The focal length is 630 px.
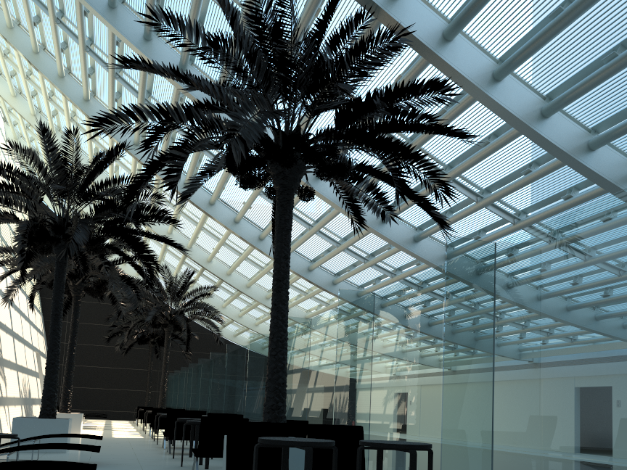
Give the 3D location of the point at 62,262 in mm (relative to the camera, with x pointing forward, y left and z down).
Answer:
(13344, 5209, 582)

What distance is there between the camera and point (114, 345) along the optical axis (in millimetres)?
36493

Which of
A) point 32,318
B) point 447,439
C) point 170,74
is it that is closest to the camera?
point 447,439

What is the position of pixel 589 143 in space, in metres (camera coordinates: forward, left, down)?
(10.15, -4.33, -1.41)

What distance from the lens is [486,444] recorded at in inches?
210

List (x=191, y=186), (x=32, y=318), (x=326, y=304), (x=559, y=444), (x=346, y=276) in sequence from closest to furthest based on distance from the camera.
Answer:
1. (x=559, y=444)
2. (x=191, y=186)
3. (x=346, y=276)
4. (x=326, y=304)
5. (x=32, y=318)

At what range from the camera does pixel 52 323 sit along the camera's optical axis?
42.6ft

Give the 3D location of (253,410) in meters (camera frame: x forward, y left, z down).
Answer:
(13.16, 1.29, 3.72)

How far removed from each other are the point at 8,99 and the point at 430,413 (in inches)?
952

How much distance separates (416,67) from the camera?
34.8ft

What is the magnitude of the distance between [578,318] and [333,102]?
480 cm

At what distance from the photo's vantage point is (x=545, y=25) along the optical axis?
9.19m

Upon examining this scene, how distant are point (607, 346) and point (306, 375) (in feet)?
23.2

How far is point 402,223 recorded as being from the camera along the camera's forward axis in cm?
1579

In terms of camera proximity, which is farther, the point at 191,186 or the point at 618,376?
the point at 191,186

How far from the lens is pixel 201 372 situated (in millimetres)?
21312

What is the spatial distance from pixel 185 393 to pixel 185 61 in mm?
15965

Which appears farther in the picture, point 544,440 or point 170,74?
point 170,74

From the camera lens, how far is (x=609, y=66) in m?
8.74

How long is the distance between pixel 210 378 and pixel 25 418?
7184mm

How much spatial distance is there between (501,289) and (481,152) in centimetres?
638

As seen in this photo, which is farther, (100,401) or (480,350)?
(100,401)

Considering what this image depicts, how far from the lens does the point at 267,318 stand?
98.8 ft
